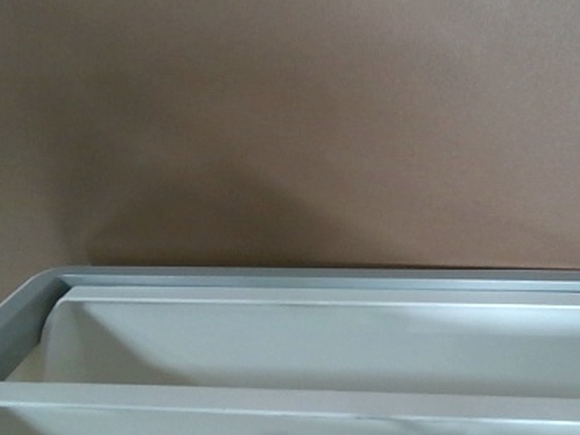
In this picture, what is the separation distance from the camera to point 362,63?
0.764ft

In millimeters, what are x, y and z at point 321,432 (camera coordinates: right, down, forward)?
(10, 68, 186)

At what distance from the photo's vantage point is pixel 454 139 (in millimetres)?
238

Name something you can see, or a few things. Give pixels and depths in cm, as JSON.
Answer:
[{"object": "stacked drawer", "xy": [346, 424], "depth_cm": 18.4}]

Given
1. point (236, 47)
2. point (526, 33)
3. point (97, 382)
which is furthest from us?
point (97, 382)

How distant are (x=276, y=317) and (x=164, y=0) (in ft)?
0.430

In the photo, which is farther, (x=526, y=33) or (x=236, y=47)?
(x=236, y=47)

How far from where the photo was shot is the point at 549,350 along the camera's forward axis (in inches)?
9.40

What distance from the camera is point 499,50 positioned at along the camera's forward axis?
0.729ft

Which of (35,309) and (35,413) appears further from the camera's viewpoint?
(35,309)

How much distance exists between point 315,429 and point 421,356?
0.081 m

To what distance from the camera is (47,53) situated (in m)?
0.253

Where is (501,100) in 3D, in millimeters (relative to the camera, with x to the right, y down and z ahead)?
(80, -44, 229)

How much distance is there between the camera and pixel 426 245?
0.847 feet

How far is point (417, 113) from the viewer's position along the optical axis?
23.6cm

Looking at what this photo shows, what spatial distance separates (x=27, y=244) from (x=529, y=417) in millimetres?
235

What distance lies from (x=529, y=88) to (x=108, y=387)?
0.186 metres

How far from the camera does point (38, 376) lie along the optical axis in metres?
0.246
